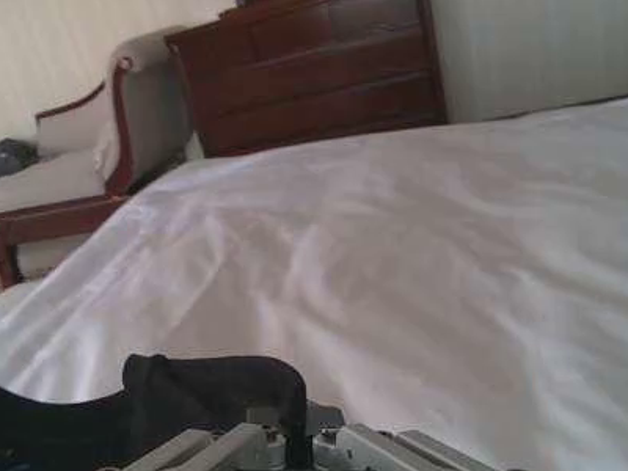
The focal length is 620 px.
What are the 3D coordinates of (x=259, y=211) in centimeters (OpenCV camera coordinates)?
(-8.9, -3.8, 99.9)

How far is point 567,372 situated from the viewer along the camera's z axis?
48.1cm

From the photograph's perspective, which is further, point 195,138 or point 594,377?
point 195,138

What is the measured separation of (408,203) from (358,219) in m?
0.08

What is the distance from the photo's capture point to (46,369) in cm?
70.0

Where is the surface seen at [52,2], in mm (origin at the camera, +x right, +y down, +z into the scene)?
(-1430, -1277, 3322)

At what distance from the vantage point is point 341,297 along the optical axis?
669 mm

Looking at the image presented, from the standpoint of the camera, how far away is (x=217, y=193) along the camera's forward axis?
1.15 meters

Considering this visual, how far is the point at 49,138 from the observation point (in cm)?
355.8

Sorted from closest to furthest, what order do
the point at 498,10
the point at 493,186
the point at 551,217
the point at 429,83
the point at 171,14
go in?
the point at 551,217
the point at 493,186
the point at 429,83
the point at 498,10
the point at 171,14

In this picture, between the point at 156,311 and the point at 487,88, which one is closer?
the point at 156,311

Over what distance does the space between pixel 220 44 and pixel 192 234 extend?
78.79 inches

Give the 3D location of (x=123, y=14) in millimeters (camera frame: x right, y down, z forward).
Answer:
(-1019, -1176, 3273)

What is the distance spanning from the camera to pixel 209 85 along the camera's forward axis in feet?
9.35

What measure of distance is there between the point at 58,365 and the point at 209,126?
233.4cm

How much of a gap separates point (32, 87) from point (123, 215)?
110.24 inches

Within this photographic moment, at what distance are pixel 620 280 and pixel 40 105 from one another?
144.01 inches

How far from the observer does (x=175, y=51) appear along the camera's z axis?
110.99 inches

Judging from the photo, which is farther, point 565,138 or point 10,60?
point 10,60

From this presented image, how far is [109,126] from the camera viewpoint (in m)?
2.82

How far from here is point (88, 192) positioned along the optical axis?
2883 mm

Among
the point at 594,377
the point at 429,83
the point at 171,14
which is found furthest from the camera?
the point at 171,14

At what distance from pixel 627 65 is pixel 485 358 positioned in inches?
111.51
